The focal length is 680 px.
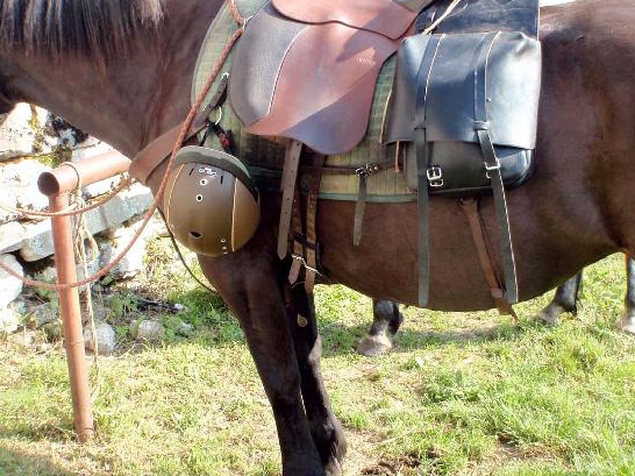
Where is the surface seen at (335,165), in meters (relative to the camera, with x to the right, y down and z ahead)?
(0.05, -0.21, 1.97)

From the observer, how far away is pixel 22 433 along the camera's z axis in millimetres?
3229

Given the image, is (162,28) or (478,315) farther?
(478,315)

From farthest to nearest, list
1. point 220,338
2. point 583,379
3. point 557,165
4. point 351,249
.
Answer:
1. point 220,338
2. point 583,379
3. point 351,249
4. point 557,165

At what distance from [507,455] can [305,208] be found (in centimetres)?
155

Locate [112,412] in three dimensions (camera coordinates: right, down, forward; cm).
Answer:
(-98, 83, 331)

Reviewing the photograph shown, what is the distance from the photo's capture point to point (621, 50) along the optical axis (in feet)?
5.64

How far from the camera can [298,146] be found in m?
1.94

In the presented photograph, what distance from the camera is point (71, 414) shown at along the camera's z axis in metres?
3.32

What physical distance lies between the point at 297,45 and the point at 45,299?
288 cm

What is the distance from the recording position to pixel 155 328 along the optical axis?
415cm

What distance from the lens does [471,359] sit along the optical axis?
376 centimetres

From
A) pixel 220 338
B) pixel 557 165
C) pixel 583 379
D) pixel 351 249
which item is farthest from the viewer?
pixel 220 338

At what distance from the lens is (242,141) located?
6.83 ft

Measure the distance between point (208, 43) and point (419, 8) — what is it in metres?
0.67

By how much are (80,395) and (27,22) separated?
1644 mm

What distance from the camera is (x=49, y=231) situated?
408 cm

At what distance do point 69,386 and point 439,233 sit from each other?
8.07ft

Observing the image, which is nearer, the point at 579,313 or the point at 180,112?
the point at 180,112

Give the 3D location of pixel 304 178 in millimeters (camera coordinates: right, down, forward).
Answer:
(-39, -178, 2039)

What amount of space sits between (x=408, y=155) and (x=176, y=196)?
69cm

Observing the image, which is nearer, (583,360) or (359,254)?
(359,254)

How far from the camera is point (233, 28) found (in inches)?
84.4
